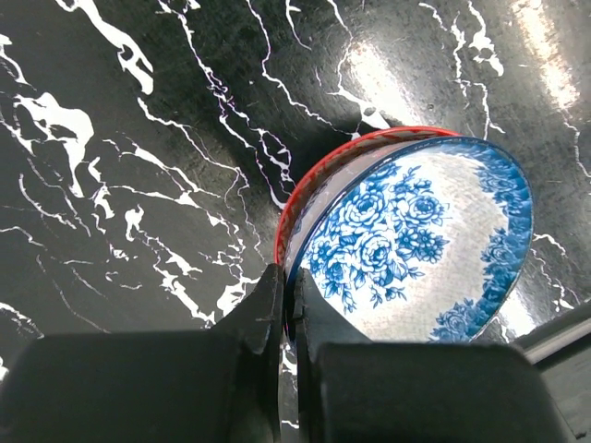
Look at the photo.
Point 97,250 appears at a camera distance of 22.1 centimetres.
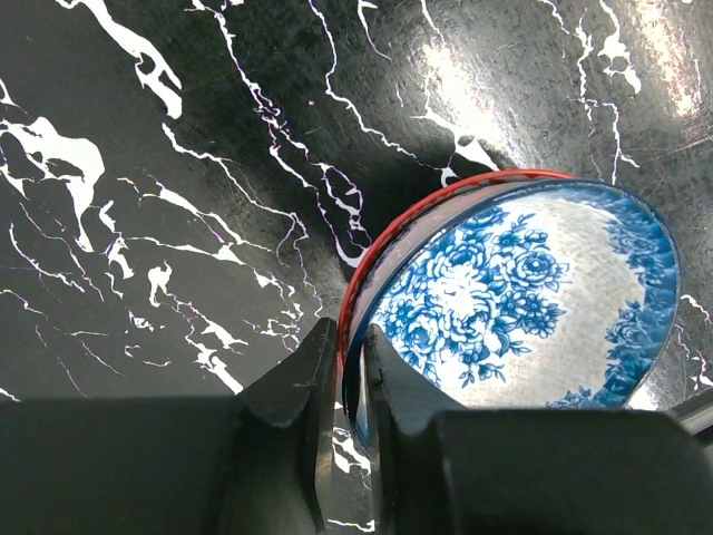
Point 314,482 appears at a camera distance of 6.2 centimetres.
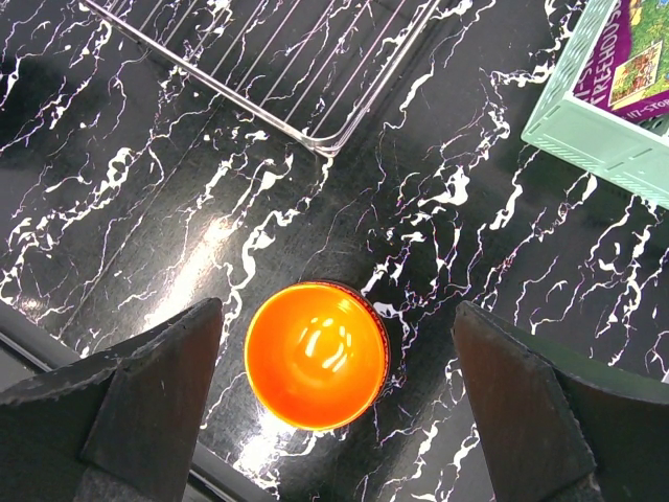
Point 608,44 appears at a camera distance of 35.7 centimetres.
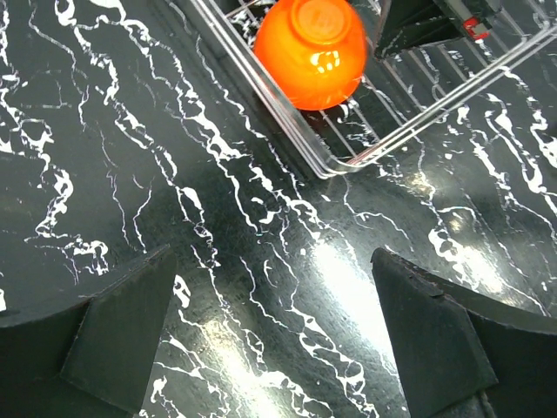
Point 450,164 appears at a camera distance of 36.2 centimetres.
